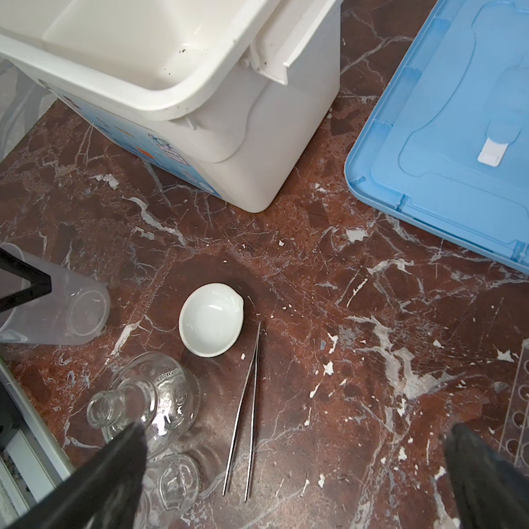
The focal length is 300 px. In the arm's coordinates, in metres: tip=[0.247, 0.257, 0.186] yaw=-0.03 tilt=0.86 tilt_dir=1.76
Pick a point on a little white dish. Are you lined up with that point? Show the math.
Little white dish: pixel (213, 307)
Going straight down, the gripper lands at: (340, 407)
Error right in the picture: about -0.118 m
Error up in the picture: about 0.085 m
Picture right, in the arm's axes = (cos(yaw), sin(yaw)) = (cos(-0.03), sin(-0.03)) = (1.000, -0.030)
Picture up, in the arm's axes = (-sin(yaw), cos(yaw)) = (0.030, 1.000)
Move = error right * picture right + error up * picture up = -0.118 * (1.000, -0.030) + 0.085 * (0.030, 1.000) = (-0.115, 0.089) m
Target = tip + move = (0.247, 0.257) + (-0.115, 0.089) = (0.132, 0.346) m
Distance to move = sqrt((-0.115)^2 + 0.089^2) = 0.145 m
Lined up (within 0.02 m)? 0.145 >= 0.02, so no
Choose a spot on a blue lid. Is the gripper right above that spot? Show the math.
Blue lid: pixel (521, 142)
Going straight down, the gripper lands at: (340, 407)
Error right in the picture: about 0.188 m
Error up in the picture: about 0.219 m
Picture right, in the arm's axes = (cos(yaw), sin(yaw)) = (cos(-0.03), sin(-0.03)) = (1.000, -0.030)
Picture up, in the arm's axes = (-sin(yaw), cos(yaw)) = (0.030, 1.000)
Move = error right * picture right + error up * picture up = 0.188 * (1.000, -0.030) + 0.219 * (0.030, 1.000) = (0.195, 0.213) m
Target = tip + move = (0.247, 0.257) + (0.195, 0.213) = (0.442, 0.470) m
Distance to move = sqrt(0.195^2 + 0.213^2) = 0.289 m
Lined up (within 0.02 m)? 0.289 >= 0.02, so no
